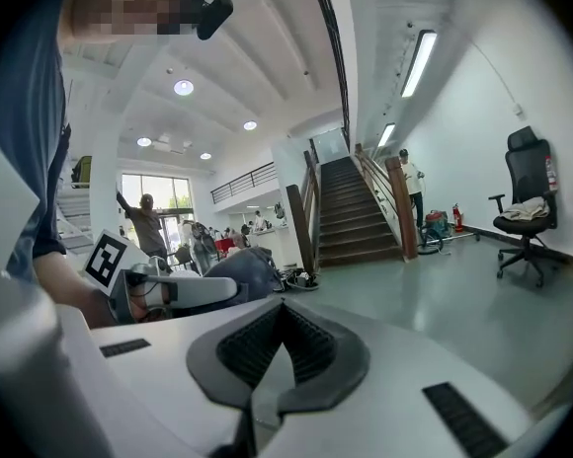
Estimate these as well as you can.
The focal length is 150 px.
Taking depth into account, the staircase seen at (353, 210) and the spot at (294, 98) are 5.80 m apart.
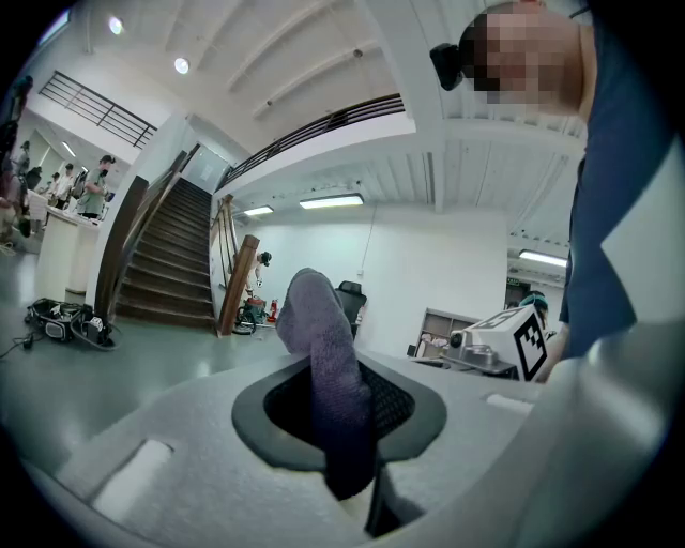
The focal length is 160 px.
Taking depth into account, the spot at (210, 211) and the spot at (364, 212) are 3.90 m apart.
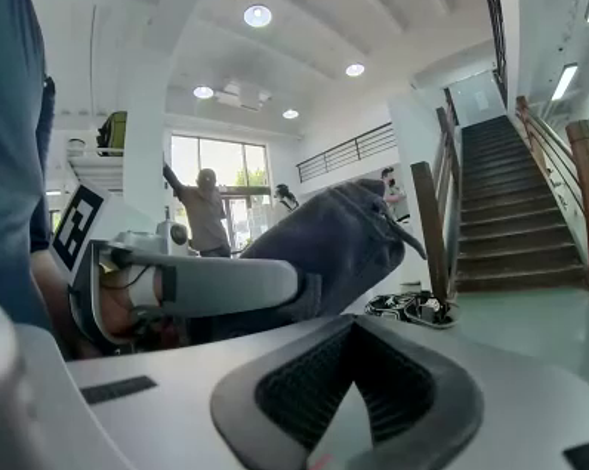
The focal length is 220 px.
Taking depth into account, the spot at (480, 101) and the spot at (305, 157) are 6.59 m apart.
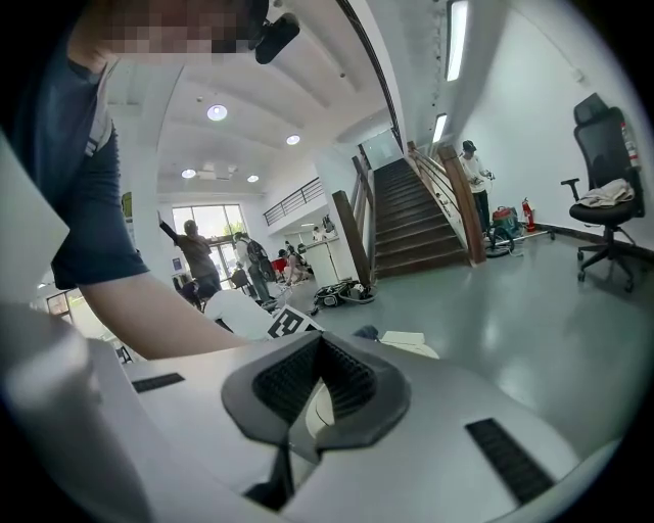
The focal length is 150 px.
Taking depth into account, the spot at (232, 161) and the spot at (386, 185) are 5.94 m apart.
